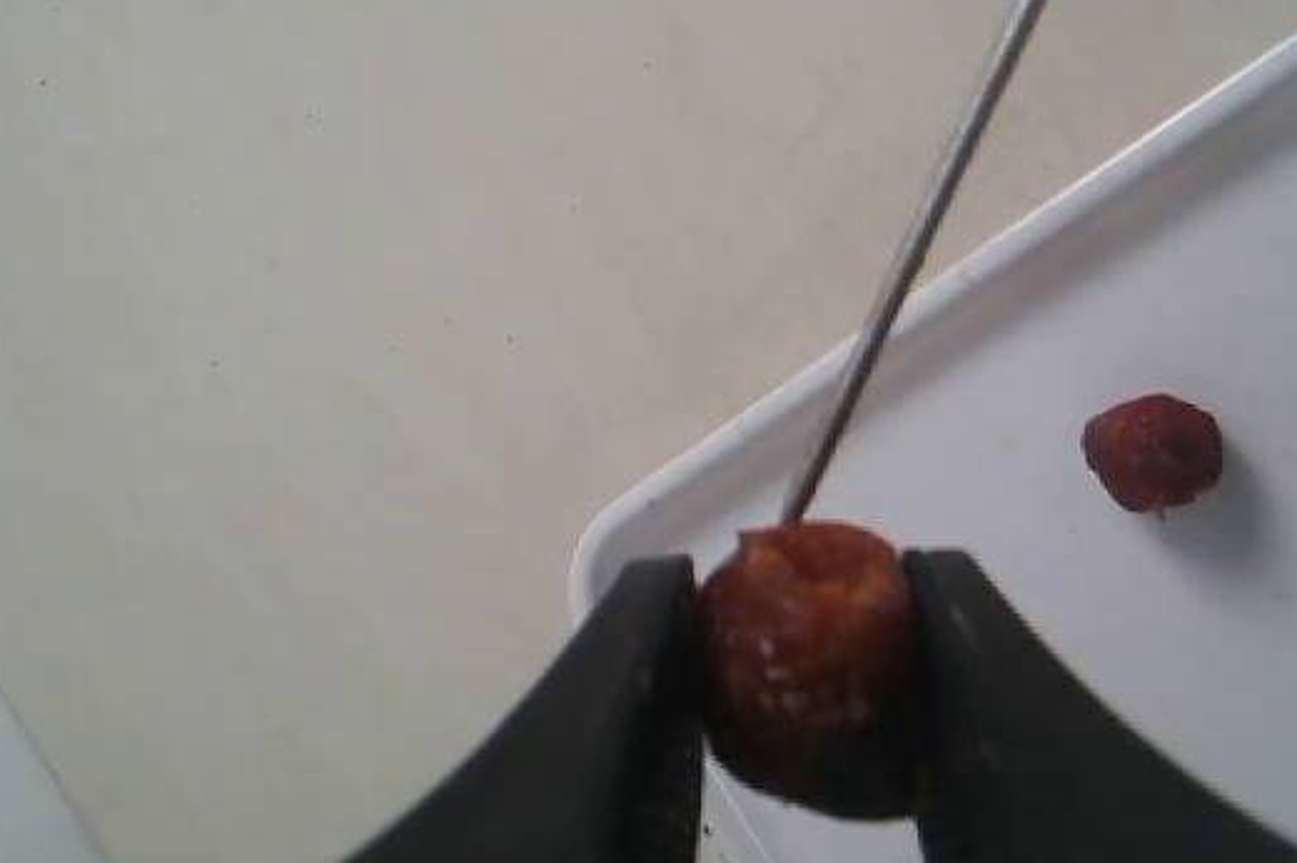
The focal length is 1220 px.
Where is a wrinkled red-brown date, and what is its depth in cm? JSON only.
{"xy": [809, 612], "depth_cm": 10.1}
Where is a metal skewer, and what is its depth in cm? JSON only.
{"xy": [909, 260], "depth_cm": 29.3}
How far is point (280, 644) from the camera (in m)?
0.388
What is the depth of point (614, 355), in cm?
33.1
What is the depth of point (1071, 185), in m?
0.280
